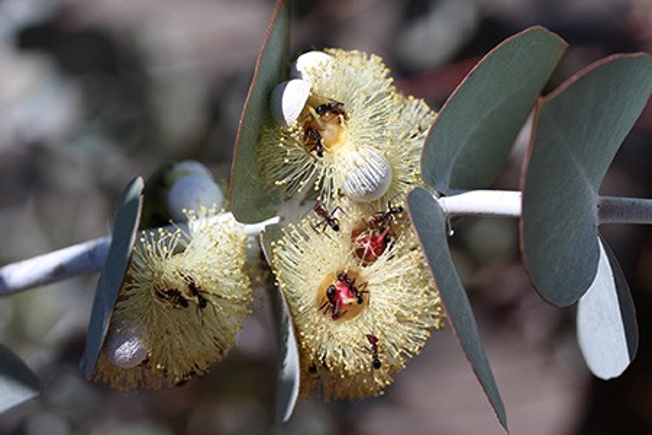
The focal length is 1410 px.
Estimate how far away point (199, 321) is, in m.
0.21
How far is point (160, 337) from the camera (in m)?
0.21
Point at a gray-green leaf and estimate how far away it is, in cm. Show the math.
Location: (489, 112)
Endpoints: (435, 187), (546, 31)
Size in pixels = sqrt((546 - 435)**2 + (187 - 31)**2) = 191 px
Actual size ~ 2.8 cm
Distance from the camera = focal length * actual size / size in pixels = 1410 * 2.8 / 191 = 20.7 cm
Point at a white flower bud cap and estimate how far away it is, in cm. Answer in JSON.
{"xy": [193, 196], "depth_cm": 22.6}
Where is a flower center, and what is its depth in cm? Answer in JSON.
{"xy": [325, 126], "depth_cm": 21.0}
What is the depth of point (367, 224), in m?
0.21
